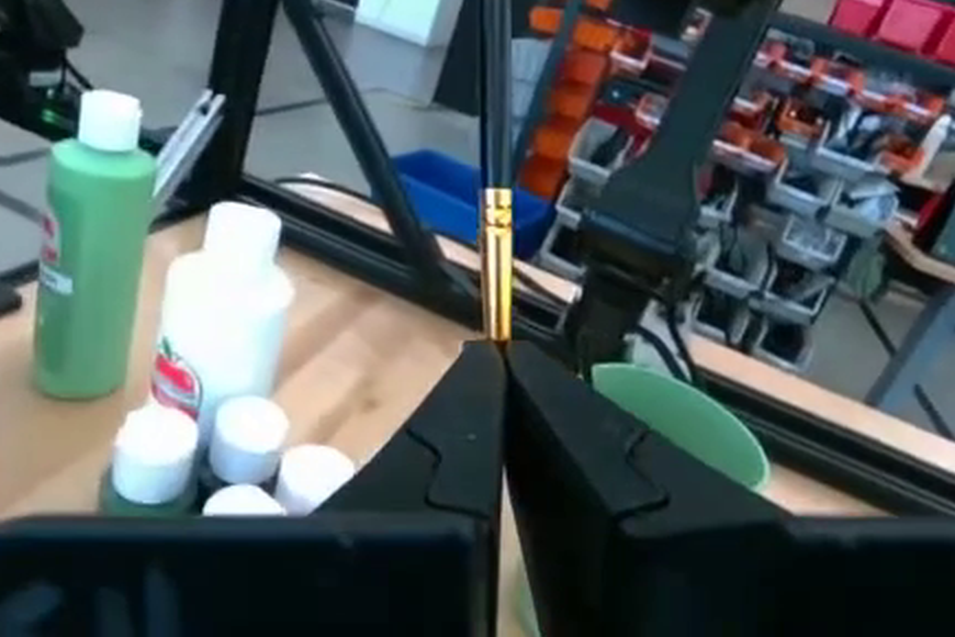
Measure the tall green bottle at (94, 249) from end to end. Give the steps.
Real span ≈ 16.4 cm
Opposite edges: (78, 398), (112, 92)
Apparent span = √((112 - 78)² + (398 - 92)²) = 308 px
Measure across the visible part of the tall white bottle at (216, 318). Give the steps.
Real span ≈ 4.6 cm
Opposite edges: (163, 307), (283, 332)
Apparent span = √((283 - 163)² + (332 - 307)²) = 123 px
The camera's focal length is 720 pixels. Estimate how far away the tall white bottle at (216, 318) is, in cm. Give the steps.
Distance from the camera = focal length · real span / apparent span = 720 · 4.6 / 123 = 26.9 cm
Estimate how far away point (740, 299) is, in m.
2.026
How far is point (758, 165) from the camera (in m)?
1.928
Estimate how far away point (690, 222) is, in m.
0.519
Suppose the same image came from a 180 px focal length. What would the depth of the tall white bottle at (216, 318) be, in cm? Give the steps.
Distance from the camera = focal length · real span / apparent span = 180 · 4.6 / 123 = 6.7 cm
